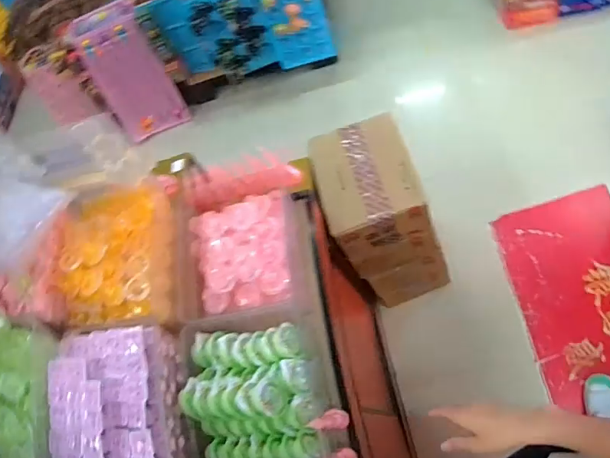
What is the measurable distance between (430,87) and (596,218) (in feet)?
2.839

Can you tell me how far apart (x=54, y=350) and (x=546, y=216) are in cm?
158.1

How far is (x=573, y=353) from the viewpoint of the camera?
1.309 m

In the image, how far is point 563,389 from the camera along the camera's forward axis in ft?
4.151

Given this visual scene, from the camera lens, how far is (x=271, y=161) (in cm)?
100.2

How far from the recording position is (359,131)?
1.222 meters

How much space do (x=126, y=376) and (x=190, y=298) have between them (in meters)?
0.235

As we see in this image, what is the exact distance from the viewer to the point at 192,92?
218.3cm

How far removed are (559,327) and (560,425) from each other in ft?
3.442

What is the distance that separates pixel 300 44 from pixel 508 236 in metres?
1.147

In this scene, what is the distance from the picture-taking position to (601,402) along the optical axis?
1171 millimetres

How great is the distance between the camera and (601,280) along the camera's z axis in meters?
1.364

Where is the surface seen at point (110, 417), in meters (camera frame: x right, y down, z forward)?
(-0.355, 0.335, 0.733)

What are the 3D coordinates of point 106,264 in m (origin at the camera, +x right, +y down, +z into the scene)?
(-0.407, 0.085, 0.899)

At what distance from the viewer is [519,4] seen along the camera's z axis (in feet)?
5.771

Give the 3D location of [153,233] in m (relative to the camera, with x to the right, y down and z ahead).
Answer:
(-0.308, 0.019, 0.920)

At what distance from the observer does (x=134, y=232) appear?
92.0 cm
